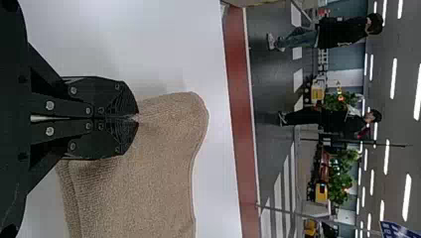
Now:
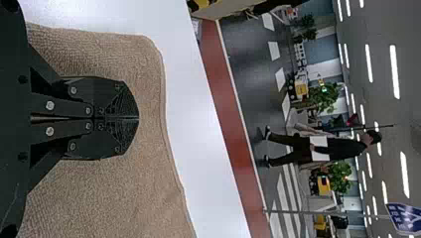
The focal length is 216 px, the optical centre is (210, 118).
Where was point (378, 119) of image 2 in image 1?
[391, 137]
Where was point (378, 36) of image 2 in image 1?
[410, 51]
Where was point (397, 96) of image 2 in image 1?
[416, 117]
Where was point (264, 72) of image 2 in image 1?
[282, 70]
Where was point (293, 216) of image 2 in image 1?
[284, 216]
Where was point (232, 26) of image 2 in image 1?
[258, 18]
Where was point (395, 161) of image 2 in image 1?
[399, 182]
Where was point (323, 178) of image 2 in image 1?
[322, 186]
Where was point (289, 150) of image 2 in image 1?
[293, 152]
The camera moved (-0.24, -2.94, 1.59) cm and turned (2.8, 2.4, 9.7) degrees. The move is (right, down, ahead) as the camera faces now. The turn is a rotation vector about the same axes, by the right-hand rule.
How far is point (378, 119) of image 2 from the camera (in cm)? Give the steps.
Match in image 1: (391, 137)
Lens distortion: small
With the camera's turn undone = (391, 137) rotated by (-2.8, -2.4, -9.7) degrees = (378, 118)
Shift in y = 118 - 119 = -1 px, too small to triangulate
Depth ≈ 709.1 cm
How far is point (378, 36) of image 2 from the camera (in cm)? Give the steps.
Match in image 1: (410, 51)
Lens distortion: small
With the camera's turn undone = (410, 51) rotated by (-2.8, -2.4, -9.7) degrees = (378, 34)
Shift in y = 34 - 36 = -2 px, too small to triangulate
Depth ≈ 570.6 cm
